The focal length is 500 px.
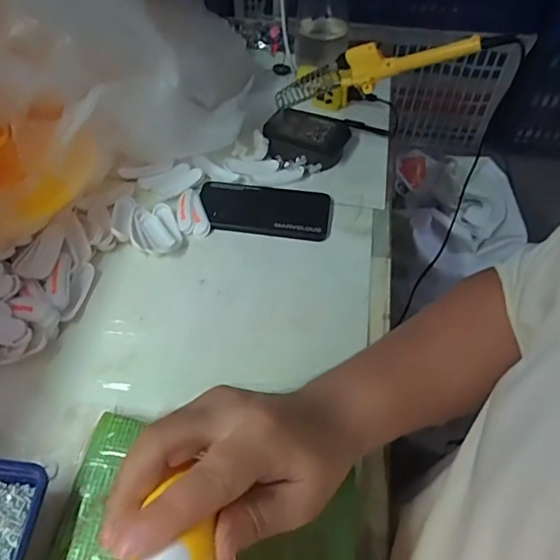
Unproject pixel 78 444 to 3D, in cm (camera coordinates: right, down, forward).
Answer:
(-17.4, 14.0, 42.6)

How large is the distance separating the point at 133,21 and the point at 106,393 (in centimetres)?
37.0

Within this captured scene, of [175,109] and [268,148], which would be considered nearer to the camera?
[175,109]

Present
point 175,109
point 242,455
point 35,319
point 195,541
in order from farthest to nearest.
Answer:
1. point 175,109
2. point 35,319
3. point 242,455
4. point 195,541

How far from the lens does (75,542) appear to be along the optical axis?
37.0 cm

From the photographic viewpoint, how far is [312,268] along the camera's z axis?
563 mm

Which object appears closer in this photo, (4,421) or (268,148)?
(4,421)

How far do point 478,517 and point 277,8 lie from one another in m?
0.814

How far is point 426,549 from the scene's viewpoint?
0.334 m

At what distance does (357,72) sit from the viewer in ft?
1.885

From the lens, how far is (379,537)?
39.7cm

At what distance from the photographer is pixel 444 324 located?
1.286 ft

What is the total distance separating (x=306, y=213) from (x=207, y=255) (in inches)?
5.05

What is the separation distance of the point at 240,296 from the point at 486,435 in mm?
289

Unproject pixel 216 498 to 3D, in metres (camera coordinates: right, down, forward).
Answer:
(-0.028, 0.095, 0.222)

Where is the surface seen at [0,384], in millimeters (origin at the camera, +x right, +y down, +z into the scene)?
(-263, 98, 461)

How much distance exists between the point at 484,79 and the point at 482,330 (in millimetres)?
1320

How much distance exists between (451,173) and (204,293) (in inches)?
26.91

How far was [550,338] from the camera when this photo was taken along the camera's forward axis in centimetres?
28.5

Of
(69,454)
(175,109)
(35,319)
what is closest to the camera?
(69,454)

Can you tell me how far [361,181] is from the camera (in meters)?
0.627

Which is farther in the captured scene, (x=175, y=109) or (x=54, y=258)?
(x=175, y=109)

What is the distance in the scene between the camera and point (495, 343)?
37.0cm
